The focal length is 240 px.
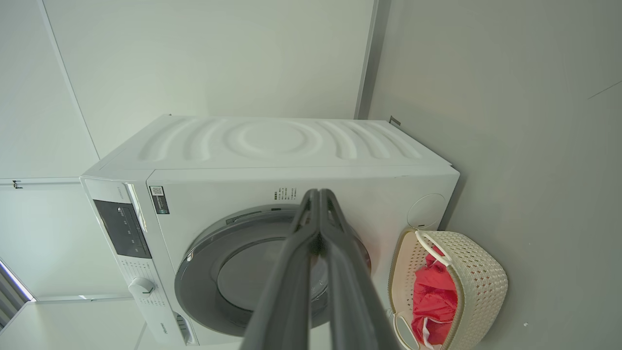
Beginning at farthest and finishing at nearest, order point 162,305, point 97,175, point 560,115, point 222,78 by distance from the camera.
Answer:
point 222,78
point 162,305
point 97,175
point 560,115

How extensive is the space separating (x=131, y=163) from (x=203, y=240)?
0.248m

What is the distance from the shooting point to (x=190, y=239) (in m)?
0.548

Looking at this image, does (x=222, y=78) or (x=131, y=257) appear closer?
(x=131, y=257)

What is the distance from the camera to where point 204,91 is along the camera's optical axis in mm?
1009

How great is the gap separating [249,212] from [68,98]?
3.359 feet

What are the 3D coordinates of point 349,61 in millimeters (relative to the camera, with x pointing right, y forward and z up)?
(172, 1045, 587)

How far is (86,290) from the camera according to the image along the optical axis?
1331mm

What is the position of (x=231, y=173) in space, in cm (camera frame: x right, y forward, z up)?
(-16.8, 50.8, 4.4)

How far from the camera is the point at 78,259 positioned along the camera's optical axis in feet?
4.107

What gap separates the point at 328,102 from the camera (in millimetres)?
1120

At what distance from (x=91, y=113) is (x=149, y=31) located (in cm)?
43.1

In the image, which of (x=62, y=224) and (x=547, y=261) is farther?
(x=62, y=224)

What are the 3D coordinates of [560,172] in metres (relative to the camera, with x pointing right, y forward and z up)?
(0.397, 0.359, 0.034)

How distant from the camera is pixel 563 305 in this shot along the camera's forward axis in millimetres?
370

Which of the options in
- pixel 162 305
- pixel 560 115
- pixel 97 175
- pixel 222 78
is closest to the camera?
pixel 560 115

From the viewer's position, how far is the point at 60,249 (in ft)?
3.940

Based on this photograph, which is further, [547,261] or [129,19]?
[129,19]

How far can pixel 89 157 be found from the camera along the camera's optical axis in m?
1.043

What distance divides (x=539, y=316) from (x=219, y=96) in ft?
3.963

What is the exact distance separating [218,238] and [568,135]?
0.649 meters

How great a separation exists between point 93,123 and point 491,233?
56.98 inches

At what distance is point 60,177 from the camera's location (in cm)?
104.4
